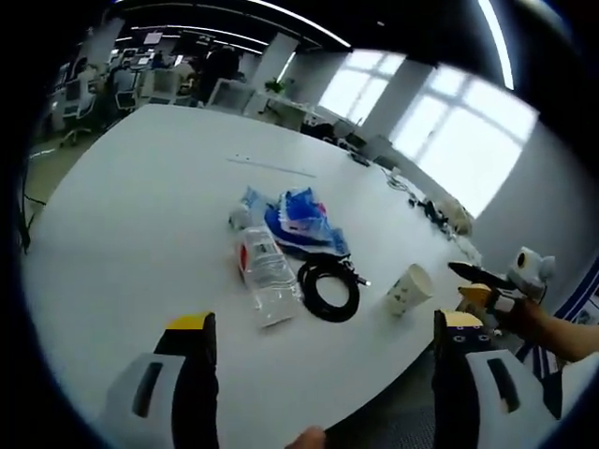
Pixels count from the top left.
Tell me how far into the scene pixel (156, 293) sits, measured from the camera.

16.3 cm, roughly.

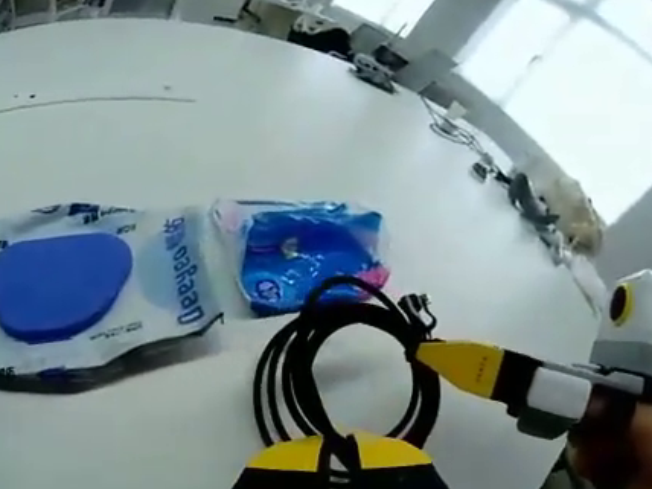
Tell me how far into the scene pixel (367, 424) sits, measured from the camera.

18.9 cm, roughly.

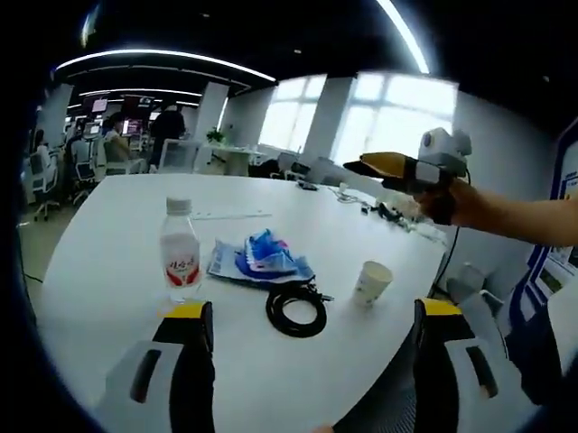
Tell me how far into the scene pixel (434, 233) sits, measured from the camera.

122.3 cm, roughly.

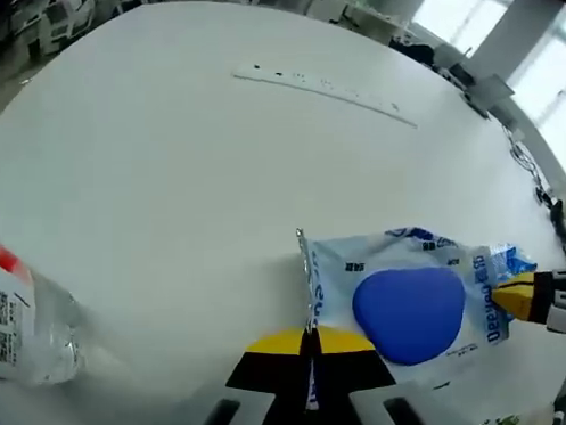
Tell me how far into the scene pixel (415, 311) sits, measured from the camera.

14.5 cm, roughly.

